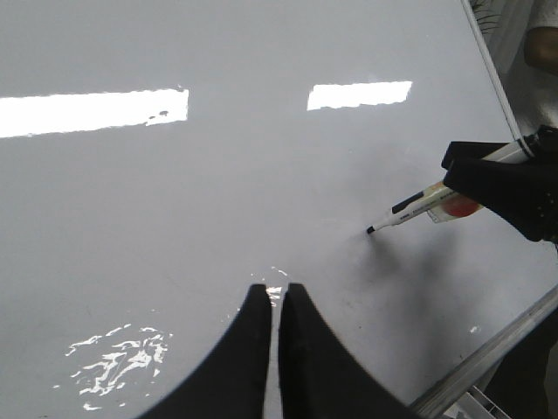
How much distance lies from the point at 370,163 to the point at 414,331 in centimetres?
14.9

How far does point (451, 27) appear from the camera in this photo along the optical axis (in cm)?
54.7

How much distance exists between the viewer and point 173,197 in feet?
0.90

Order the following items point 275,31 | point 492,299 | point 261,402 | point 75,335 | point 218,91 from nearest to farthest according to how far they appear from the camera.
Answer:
point 261,402 < point 75,335 < point 218,91 < point 275,31 < point 492,299

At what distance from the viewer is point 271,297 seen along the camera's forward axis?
10.3 cm

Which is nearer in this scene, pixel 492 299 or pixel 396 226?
pixel 396 226

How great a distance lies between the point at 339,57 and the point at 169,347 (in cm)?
29.0

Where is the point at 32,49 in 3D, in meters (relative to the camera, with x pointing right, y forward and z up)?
(-0.143, 0.248, 0.093)

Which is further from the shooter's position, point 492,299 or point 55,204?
point 492,299

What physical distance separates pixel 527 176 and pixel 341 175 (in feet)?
0.45

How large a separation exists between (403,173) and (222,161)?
7.64 inches

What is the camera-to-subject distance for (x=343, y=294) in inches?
13.09

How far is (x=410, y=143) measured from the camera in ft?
1.41

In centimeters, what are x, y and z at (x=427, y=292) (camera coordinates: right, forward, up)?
(13.3, 39.0, -7.4)

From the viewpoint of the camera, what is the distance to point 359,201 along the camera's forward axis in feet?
1.21

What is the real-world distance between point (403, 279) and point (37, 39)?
32.1 centimetres

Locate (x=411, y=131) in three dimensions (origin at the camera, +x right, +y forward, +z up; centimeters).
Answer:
(13.5, 43.8, 7.9)

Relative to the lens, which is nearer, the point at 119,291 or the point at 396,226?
the point at 119,291

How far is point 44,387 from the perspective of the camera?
0.22 m

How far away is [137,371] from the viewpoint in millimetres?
244

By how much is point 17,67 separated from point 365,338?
11.49 inches

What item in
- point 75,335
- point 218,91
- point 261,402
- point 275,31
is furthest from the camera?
point 275,31

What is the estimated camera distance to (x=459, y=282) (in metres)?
0.42
